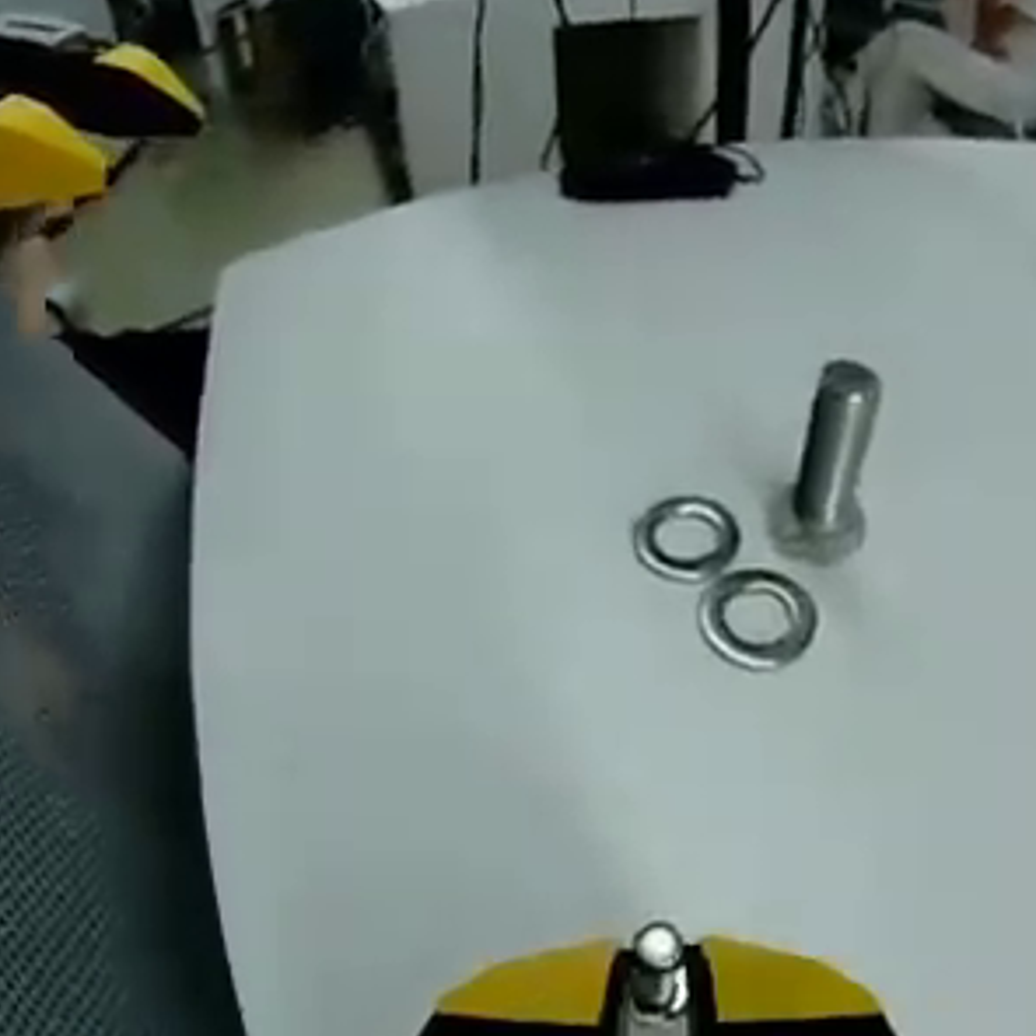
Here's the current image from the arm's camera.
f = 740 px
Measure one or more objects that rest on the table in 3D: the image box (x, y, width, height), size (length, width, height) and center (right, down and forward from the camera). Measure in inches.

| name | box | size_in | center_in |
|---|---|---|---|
| large silver bolt | [770, 360, 112, 204] | [1.2, 0.8, 2.7] | [3.7, -0.6, 8.4] |

